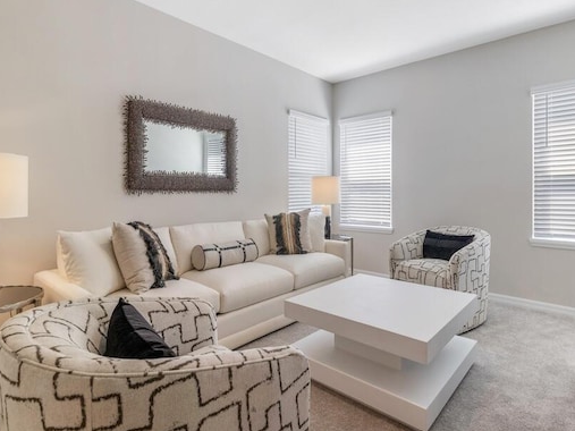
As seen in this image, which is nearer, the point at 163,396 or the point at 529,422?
the point at 163,396

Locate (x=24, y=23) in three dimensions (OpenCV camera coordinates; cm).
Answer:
(-177, -131, 236)

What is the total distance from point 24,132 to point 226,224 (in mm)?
1672

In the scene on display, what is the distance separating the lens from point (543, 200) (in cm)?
322

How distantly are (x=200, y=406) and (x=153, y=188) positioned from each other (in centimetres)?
249

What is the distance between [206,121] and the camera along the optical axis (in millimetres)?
3390

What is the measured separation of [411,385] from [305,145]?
334 cm

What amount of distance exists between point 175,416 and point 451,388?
1.64m

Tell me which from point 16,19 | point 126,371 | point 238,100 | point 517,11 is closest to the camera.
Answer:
point 126,371

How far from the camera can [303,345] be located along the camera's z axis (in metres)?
2.32

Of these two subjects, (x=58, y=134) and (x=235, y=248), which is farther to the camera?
(x=235, y=248)

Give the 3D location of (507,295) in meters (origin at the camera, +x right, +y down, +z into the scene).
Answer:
(2.29, 0.83, 3.46)

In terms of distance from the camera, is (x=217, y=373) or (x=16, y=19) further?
(x=16, y=19)

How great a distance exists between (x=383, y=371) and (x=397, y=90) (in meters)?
3.48

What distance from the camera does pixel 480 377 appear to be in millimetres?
2109

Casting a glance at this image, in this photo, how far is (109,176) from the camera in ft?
9.26

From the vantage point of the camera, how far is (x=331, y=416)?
1.83 m

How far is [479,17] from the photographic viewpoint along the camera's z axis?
2.93 meters

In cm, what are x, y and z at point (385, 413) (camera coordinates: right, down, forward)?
(50, 100, 176)

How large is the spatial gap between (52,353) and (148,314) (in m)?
0.61

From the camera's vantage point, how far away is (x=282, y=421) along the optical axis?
1.05 meters

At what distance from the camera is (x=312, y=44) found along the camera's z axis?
3.61 m

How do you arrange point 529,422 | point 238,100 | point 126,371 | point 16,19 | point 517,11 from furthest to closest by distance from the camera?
point 238,100 > point 517,11 > point 16,19 > point 529,422 > point 126,371
